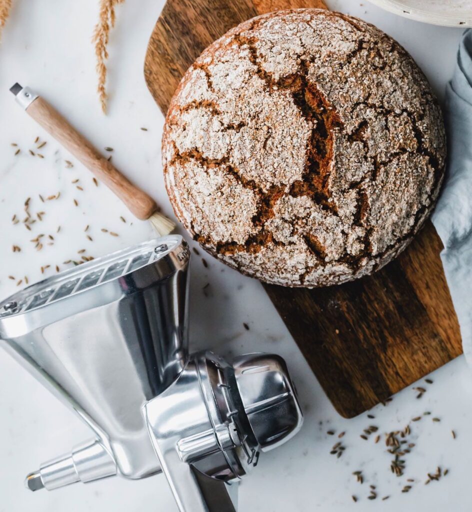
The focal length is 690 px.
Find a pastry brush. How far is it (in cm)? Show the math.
Position in the image: (92, 160)
Edge pixels: (13, 86), (169, 232)
Apparent size = √((169 - 13)² + (232 - 86)²) = 214 px
True size ≈ 18.7 cm
Distance = focal length × true size / apparent size = 690 × 18.7 / 214 = 60.3 cm
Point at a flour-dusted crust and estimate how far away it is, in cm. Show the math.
Position in the image: (303, 148)
Edge pixels: (164, 161), (443, 136)
Apparent size = √((443 - 164)² + (161 - 136)²) = 280 px
True size ≈ 20.6 cm
Distance = focal length × true size / apparent size = 690 × 20.6 / 280 = 50.8 cm
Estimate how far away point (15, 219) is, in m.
0.620
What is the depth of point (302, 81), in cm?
49.7
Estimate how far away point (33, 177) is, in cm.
61.9
